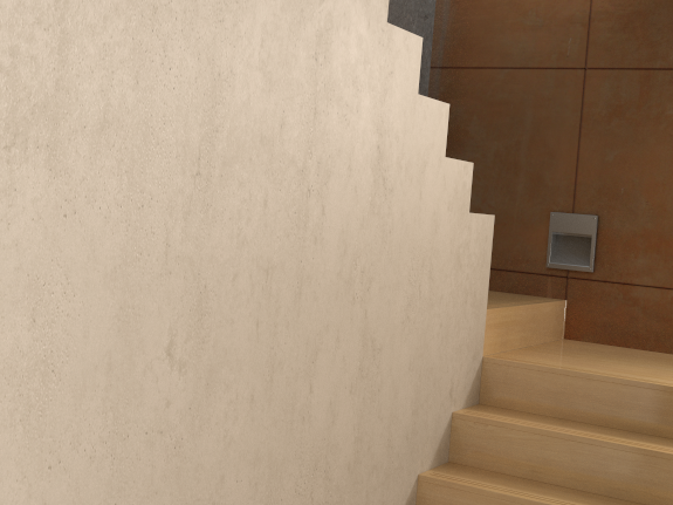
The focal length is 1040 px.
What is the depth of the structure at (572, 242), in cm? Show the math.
Edges: (574, 213), (569, 270)
Physical size: about 26.7 cm
Apparent size = sqrt((574 - 569)^2 + (270 - 213)^2) = 57 px
Depth = focal length * physical size / apparent size = 1040 * 26.7 / 57 = 487.2 cm
